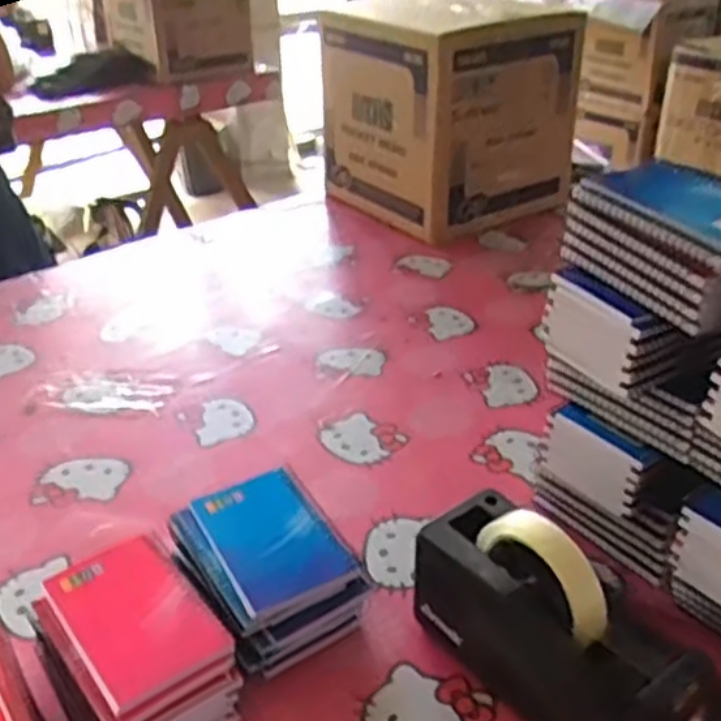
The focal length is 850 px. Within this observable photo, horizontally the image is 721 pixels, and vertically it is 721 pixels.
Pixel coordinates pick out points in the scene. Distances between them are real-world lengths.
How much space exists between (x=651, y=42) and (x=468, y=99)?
142.1 centimetres

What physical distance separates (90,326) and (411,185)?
49.0 cm

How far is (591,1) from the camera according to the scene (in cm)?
245.4

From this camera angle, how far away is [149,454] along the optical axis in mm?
816

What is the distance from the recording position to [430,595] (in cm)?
60.4

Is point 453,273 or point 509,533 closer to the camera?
point 509,533

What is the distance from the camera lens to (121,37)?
212.0cm

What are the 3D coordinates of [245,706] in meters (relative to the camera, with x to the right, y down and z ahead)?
(-0.078, 0.234, 0.573)

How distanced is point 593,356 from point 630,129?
2060 millimetres

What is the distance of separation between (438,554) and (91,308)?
2.221 ft

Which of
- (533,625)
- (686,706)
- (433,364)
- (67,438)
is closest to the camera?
(686,706)

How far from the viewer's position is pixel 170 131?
88.46 inches

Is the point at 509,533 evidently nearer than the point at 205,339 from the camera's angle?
Yes

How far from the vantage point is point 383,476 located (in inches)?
30.86

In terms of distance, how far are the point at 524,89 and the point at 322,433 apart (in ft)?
2.117

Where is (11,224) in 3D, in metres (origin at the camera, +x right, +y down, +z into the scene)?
(-0.760, -0.295, 1.840)

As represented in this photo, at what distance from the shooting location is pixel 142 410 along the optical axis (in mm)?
886

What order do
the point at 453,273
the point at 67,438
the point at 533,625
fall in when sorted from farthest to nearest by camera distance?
the point at 453,273, the point at 67,438, the point at 533,625

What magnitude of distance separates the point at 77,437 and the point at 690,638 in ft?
1.913

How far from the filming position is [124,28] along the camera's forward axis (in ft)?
6.901

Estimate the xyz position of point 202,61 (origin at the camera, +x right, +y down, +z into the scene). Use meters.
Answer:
(-0.392, -0.742, 2.103)

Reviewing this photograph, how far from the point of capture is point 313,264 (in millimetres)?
1184

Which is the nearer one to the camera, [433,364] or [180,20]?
[433,364]
